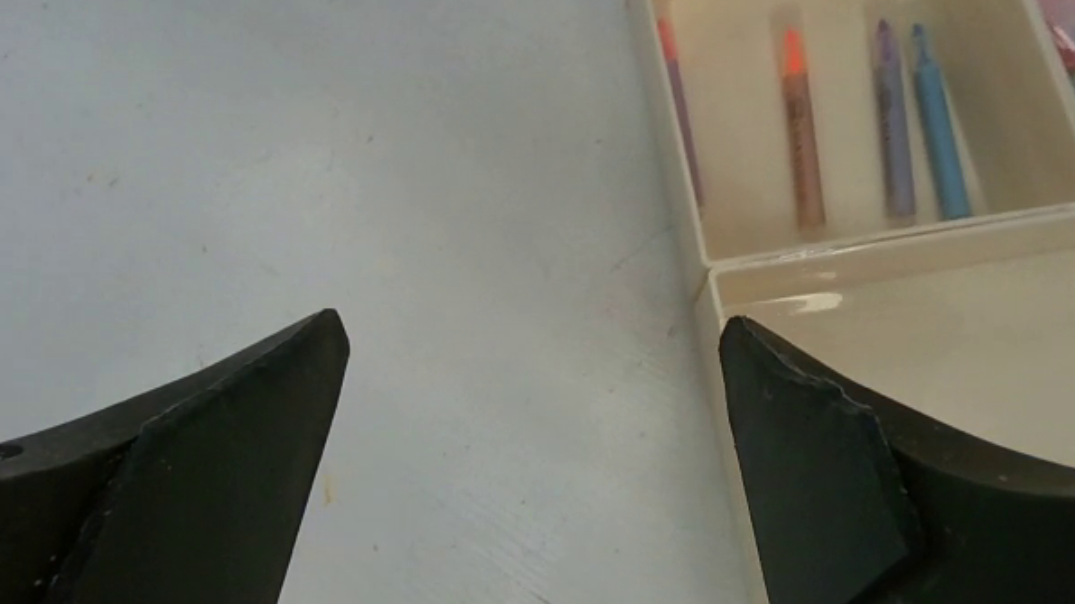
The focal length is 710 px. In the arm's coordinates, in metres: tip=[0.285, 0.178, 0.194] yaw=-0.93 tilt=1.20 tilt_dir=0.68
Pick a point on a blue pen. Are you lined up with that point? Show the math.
Blue pen: at (927, 76)
Where the gripper would land, going straight down: (583, 411)
Error right in the image ≈ 0.165 m
Error up in the image ≈ 0.155 m
Image right, in the arm's axes = (cos(yaw), sin(yaw)) = (cos(-0.93), sin(-0.93)) = (0.598, -0.802)
Image up, in the arm's axes = (-sin(yaw), cos(yaw)) = (0.802, 0.598)
Move = error right × image right + error up × image up = 0.165 × (0.598, -0.802) + 0.155 × (0.802, 0.598) = (0.223, -0.040) m
Goal = tip + move = (0.285, 0.178) + (0.223, -0.040) = (0.508, 0.138) m
Distance to move = √(0.223² + (-0.040)²) = 0.227 m
Lined up (within 0.02 m)? 0.227 ≥ 0.02, so no
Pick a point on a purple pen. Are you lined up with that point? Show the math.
Purple pen: at (888, 54)
Where the gripper would land, going straight down: (583, 411)
Error right in the image ≈ 0.149 m
Error up in the image ≈ 0.168 m
Image right, in the arm's axes = (cos(yaw), sin(yaw)) = (cos(-0.93), sin(-0.93)) = (0.598, -0.802)
Image up, in the arm's axes = (-sin(yaw), cos(yaw)) = (0.802, 0.598)
Move = error right × image right + error up × image up = 0.149 × (0.598, -0.802) + 0.168 × (0.802, 0.598) = (0.224, -0.019) m
Goal = tip + move = (0.285, 0.178) + (0.224, -0.019) = (0.509, 0.159) m
Distance to move = √(0.224² + (-0.019)²) = 0.225 m
Lined up (within 0.02 m)? 0.225 ≥ 0.02, so no
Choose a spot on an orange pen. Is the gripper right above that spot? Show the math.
Orange pen: at (796, 73)
Where the gripper would land, going straight down: (583, 411)
Error right in the image ≈ 0.104 m
Error up in the image ≈ 0.159 m
Image right, in the arm's axes = (cos(yaw), sin(yaw)) = (cos(-0.93), sin(-0.93)) = (0.598, -0.802)
Image up, in the arm's axes = (-sin(yaw), cos(yaw)) = (0.802, 0.598)
Move = error right × image right + error up × image up = 0.104 × (0.598, -0.802) + 0.159 × (0.802, 0.598) = (0.190, 0.012) m
Goal = tip + move = (0.285, 0.178) + (0.190, 0.012) = (0.475, 0.190) m
Distance to move = √(0.190² + 0.012²) = 0.190 m
Lined up (within 0.02 m)? 0.190 ≥ 0.02, so no
